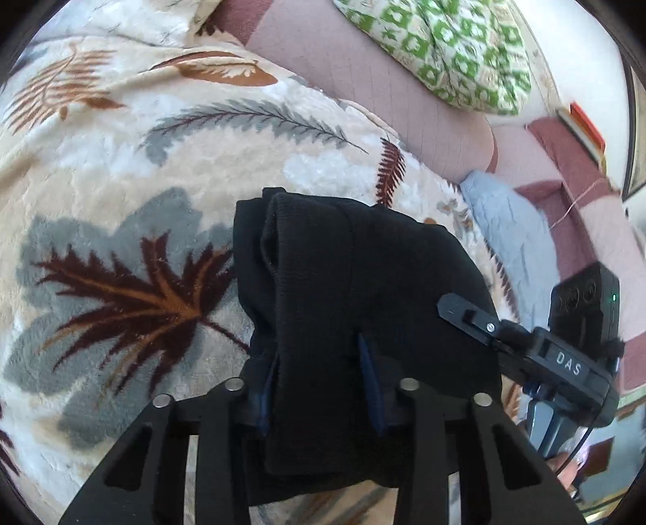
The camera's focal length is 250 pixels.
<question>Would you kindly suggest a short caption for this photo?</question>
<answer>Gripper over folded black fabric</answer>
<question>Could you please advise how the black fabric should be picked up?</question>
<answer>Grip the folded fabric gently and lift it slowly so it stays folded.</answer>
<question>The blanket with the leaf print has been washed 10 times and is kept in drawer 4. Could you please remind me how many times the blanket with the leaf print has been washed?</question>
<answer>10 times</answer>
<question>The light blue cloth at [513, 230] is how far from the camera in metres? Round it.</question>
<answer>0.41 meters</answer>
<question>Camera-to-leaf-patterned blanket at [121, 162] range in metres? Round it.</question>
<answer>0.11 meters</answer>
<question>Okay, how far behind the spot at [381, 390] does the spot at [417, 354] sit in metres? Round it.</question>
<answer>0.05 meters</answer>
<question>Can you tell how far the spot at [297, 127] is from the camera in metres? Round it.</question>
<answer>0.22 meters</answer>
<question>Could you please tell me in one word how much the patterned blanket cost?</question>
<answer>Unknown</answer>
